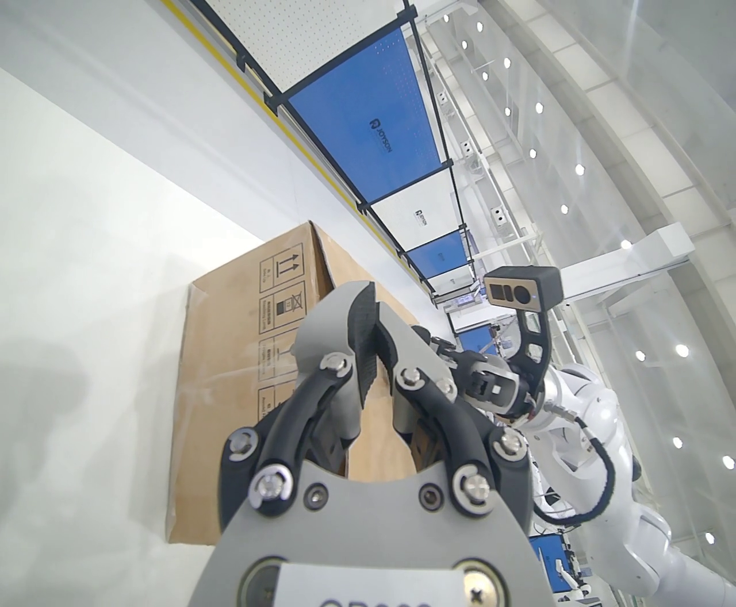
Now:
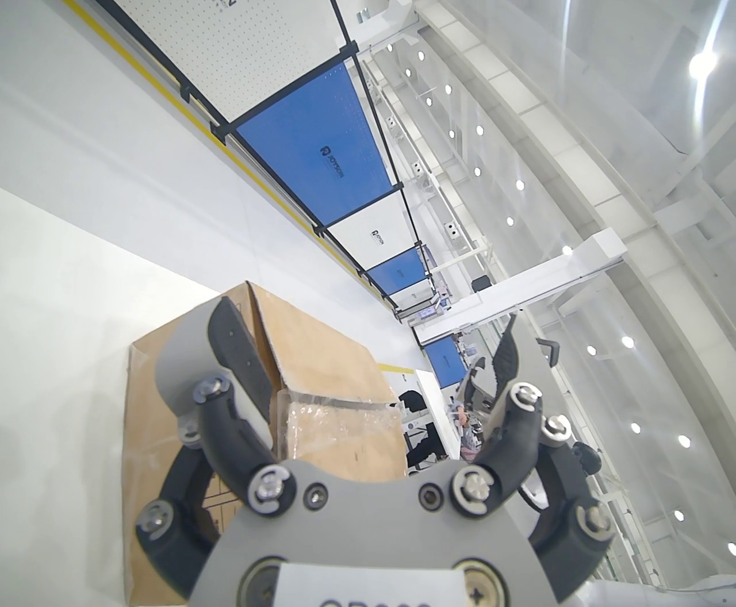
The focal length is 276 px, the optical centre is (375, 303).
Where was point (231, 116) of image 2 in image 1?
[284, 86]
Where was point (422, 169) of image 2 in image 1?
[472, 149]
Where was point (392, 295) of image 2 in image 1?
[430, 279]
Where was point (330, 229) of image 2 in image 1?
[373, 206]
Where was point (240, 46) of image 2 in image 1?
[296, 13]
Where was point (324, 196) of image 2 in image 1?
[369, 172]
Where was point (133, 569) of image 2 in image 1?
[177, 503]
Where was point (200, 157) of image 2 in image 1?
[253, 127]
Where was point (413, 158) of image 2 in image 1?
[463, 137]
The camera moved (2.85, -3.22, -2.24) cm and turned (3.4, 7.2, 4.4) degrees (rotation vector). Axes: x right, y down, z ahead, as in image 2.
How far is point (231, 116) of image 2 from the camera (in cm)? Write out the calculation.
Match in image 1: (284, 86)
Lens distortion: too large to triangulate
Depth by eye ~ 190.4 cm
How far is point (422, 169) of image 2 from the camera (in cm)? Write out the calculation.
Match in image 1: (472, 149)
Lens distortion: small
Without the rotation = (472, 149) rotated by (-3.4, -7.2, -4.4) degrees = (422, 169)
Shift in x = 422 - 422 = 0 px, too small to triangulate
Depth by eye ~ 775.4 cm
